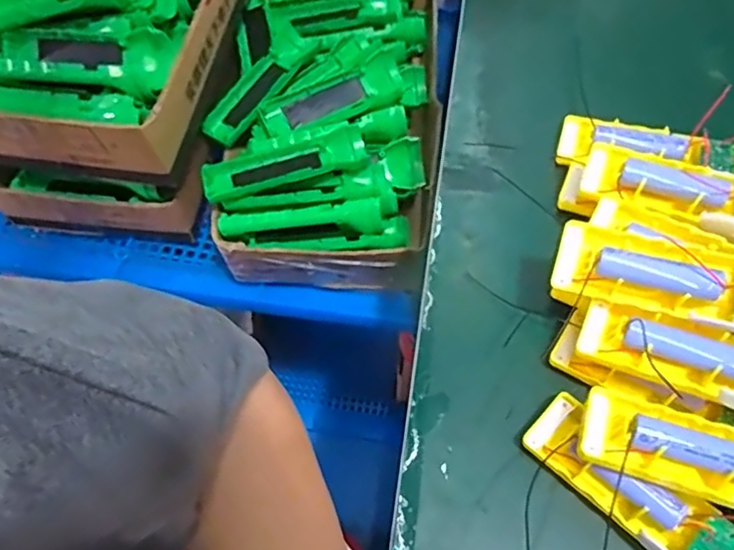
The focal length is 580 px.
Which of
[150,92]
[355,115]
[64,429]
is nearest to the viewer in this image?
[64,429]

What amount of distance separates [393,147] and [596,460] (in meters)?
0.41

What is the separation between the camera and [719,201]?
1.195ft

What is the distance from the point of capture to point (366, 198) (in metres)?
0.56

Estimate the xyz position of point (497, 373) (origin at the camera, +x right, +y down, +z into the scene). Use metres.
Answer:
(0.086, 0.065, 0.371)

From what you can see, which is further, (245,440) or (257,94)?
(257,94)

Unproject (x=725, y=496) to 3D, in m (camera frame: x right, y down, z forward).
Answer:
(0.183, 0.113, 0.280)

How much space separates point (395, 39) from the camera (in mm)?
686

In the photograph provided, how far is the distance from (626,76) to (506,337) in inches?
10.70

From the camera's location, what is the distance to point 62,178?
63.4 centimetres

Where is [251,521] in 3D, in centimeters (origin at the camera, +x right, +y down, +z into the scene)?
(-4.9, 10.6, 24.4)

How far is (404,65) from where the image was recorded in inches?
27.13

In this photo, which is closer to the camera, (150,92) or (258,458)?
(258,458)

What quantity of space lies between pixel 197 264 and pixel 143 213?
0.294 ft

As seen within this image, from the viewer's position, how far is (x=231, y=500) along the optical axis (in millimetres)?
247

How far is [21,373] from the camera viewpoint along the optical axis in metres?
0.17

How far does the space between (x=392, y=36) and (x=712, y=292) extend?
0.50 meters

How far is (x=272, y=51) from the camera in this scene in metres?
0.66

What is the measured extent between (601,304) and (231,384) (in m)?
0.22

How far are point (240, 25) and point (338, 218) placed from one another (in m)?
0.28

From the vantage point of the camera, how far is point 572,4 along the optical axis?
0.54m

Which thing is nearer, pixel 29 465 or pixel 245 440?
pixel 29 465

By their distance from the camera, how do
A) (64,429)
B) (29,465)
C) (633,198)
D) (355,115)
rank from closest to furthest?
(29,465)
(64,429)
(633,198)
(355,115)
